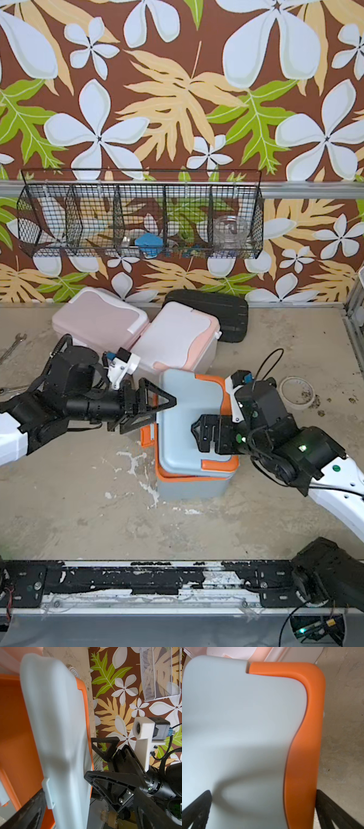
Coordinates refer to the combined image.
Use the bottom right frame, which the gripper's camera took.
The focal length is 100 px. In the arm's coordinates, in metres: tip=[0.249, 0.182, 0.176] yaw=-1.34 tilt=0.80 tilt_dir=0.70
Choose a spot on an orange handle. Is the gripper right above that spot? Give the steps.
Orange handle: at (306, 725)
Spot straight below the gripper: (262, 796)
Gap right in the image ≈ 0.042 m
Gap up in the image ≈ 0.056 m
Image right, in the arm's axes = (cos(yaw), sin(yaw)) = (cos(-1.34), sin(-1.34)) = (0.229, -0.973)
Image up, in the arm's axes = (-sin(yaw), cos(yaw)) = (0.973, 0.229)
Move = gap right × image right + gap up × image up = 0.042 × (0.229, -0.973) + 0.056 × (0.973, 0.229) = (0.064, -0.028) m
Target = tip + move = (0.249, 0.182) + (0.064, -0.028) = (0.313, 0.154) m
Distance to move = √(0.064² + (-0.028)²) = 0.070 m
Lined up (within 0.02 m)? 0.070 ≥ 0.02, so no
